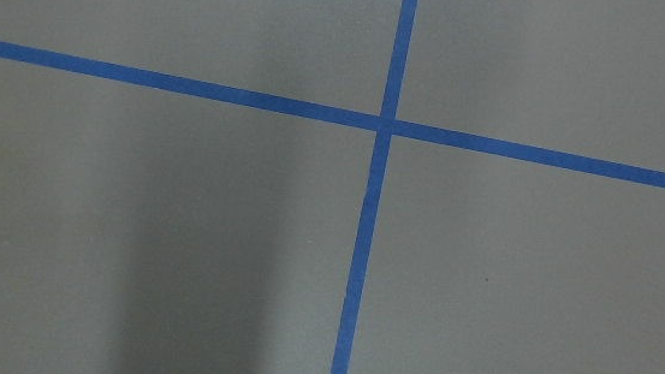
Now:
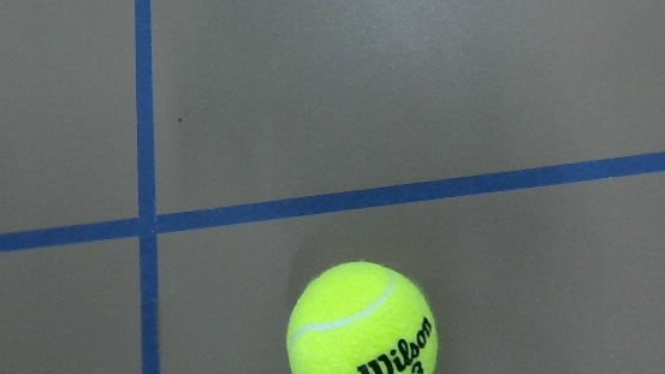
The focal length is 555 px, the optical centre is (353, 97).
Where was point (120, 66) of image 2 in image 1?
out of view
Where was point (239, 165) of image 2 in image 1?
out of view
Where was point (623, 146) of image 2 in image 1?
[183, 69]
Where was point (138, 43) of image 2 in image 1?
out of view
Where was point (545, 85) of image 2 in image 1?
[143, 1]
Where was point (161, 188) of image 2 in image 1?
out of view
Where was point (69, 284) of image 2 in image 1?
out of view
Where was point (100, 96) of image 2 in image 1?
out of view
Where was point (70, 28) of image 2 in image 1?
out of view
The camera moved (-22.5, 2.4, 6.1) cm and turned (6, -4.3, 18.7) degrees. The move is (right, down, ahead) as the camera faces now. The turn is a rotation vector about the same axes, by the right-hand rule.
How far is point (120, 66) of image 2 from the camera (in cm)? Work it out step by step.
Same point in image 1: out of view, so can't triangulate
Depth ≈ 33.5 cm
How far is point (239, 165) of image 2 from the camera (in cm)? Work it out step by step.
Same point in image 1: out of view, so can't triangulate
Depth ≈ 31.7 cm
